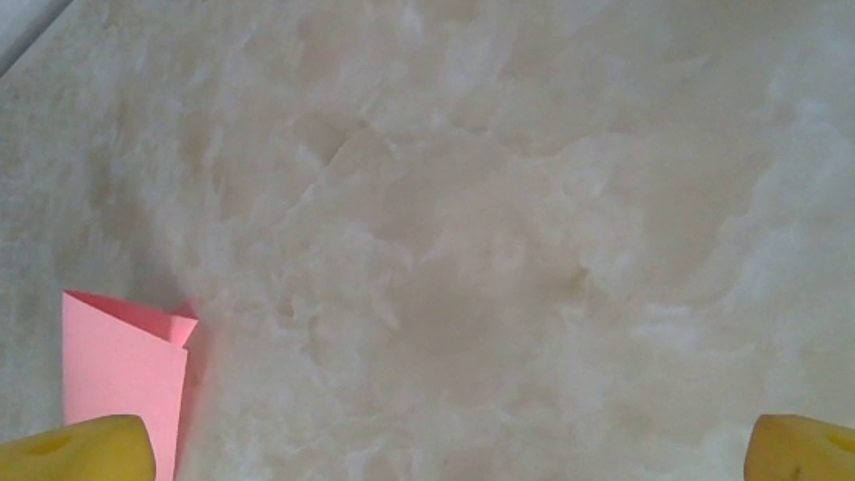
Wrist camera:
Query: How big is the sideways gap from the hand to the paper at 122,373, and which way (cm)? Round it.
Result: 19 centimetres to the left
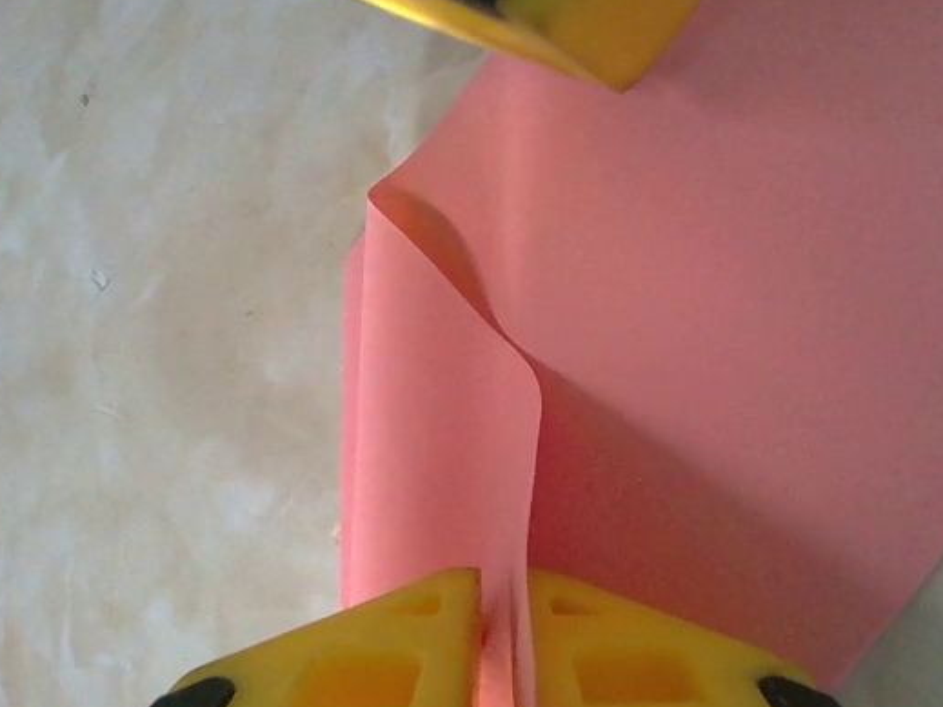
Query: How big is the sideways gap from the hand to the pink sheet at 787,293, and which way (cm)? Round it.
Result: 4 centimetres to the right
